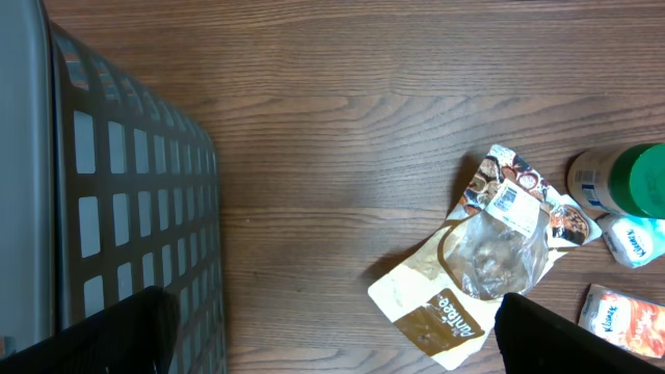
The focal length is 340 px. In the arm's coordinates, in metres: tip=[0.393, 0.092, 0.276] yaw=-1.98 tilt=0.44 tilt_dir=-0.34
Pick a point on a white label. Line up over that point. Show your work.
White label: pixel (513, 207)
Spot straight below the gripper: (341, 214)
Error right in the image ~ 0.165 m
Error up in the image ~ 0.014 m
Image right, in the arm's axes = (cos(yaw), sin(yaw)) = (cos(-1.98), sin(-1.98)) = (-0.398, -0.917)
Image up, in the arm's axes = (-sin(yaw), cos(yaw)) = (0.917, -0.398)
Move = error right * image right + error up * image up = 0.165 * (-0.398, -0.917) + 0.014 * (0.917, -0.398) = (-0.053, -0.157) m
New position = tip + move = (0.393, 0.092) + (-0.053, -0.157) = (0.340, -0.065) m
Length of the move = sqrt((-0.053)**2 + (-0.157)**2) = 0.166 m
Already lined up (within 0.02 m)? 0.166 >= 0.02, so no
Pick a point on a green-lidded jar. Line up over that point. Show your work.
Green-lidded jar: pixel (617, 171)
Spot straight below the gripper: (341, 214)
Error right in the image ~ 0.243 m
Error up in the image ~ 0.049 m
Image right, in the arm's axes = (cos(yaw), sin(yaw)) = (cos(-1.98), sin(-1.98)) = (-0.398, -0.917)
Image up, in the arm's axes = (-sin(yaw), cos(yaw)) = (0.917, -0.398)
Move = error right * image right + error up * image up = 0.243 * (-0.398, -0.917) + 0.049 * (0.917, -0.398) = (-0.052, -0.242) m
New position = tip + move = (0.393, 0.092) + (-0.052, -0.242) = (0.341, -0.150) m
Length of the move = sqrt((-0.052)**2 + (-0.242)**2) = 0.248 m
Already lined up (within 0.02 m)? 0.248 >= 0.02, so no
